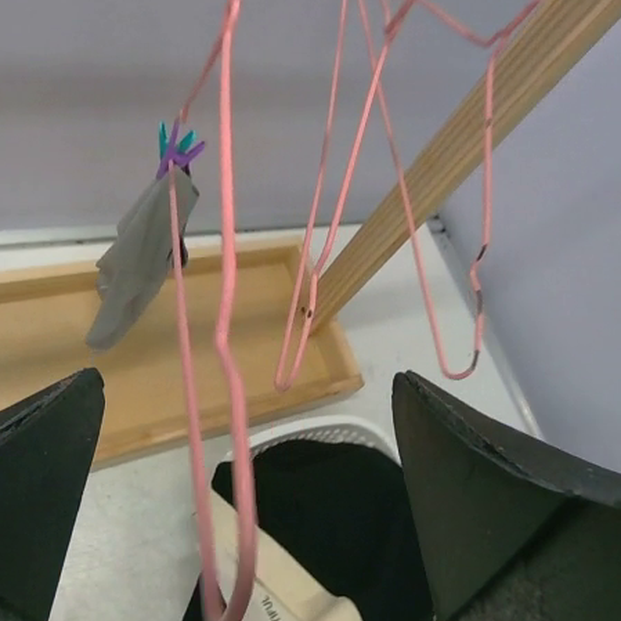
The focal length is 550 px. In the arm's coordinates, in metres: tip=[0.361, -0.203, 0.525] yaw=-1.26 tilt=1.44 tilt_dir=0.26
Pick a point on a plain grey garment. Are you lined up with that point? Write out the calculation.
Plain grey garment: at (134, 267)
Going straight down, the gripper lands at: (94, 572)
Gap right in the image ≈ -0.022 m (measured in the arm's xy plane; from this camera angle, the point appears right of the landing spot)
Gap up in the image ≈ 0.231 m
Image right, in the arm's axes = (cos(yaw), sin(yaw)) = (cos(-1.26), sin(-1.26)) = (0.306, -0.952)
Image up, in the arm's axes = (-sin(yaw), cos(yaw)) = (0.952, 0.306)
Move = gap right × image right + gap up × image up = -0.022 × (0.306, -0.952) + 0.231 × (0.952, 0.306) = (0.213, 0.092) m
New position = tip + move = (0.361, -0.203) + (0.213, 0.092) = (0.574, -0.111) m
Length of the move = √(0.213² + 0.092²) = 0.232 m
Lined up (within 0.02 m)? 0.232 ≥ 0.02, so no
